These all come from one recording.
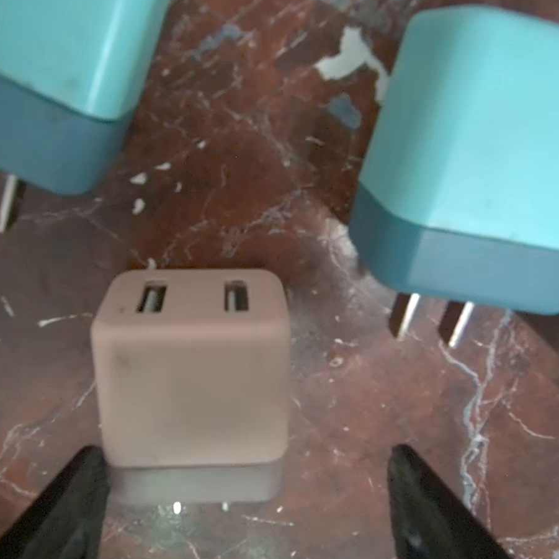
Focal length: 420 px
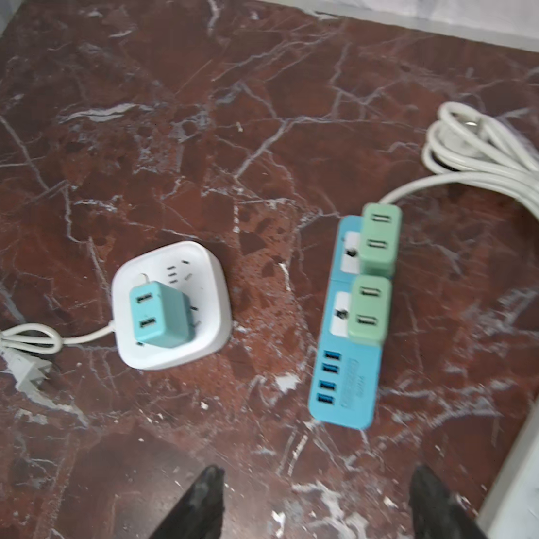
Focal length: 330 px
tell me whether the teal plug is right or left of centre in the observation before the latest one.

right

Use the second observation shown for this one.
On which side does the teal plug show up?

left

